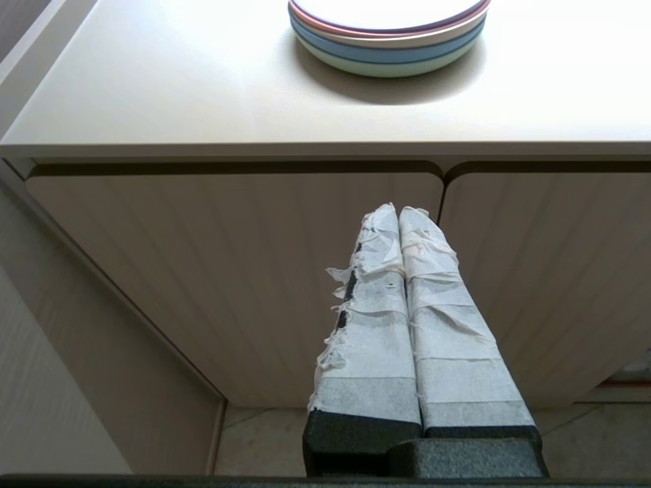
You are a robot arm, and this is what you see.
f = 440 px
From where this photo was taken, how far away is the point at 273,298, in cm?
61.8 cm, roughly.
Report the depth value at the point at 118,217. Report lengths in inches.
Approximately 18.9 in.
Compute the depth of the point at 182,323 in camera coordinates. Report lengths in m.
Looks like 0.707 m.
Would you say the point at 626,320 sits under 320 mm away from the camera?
no
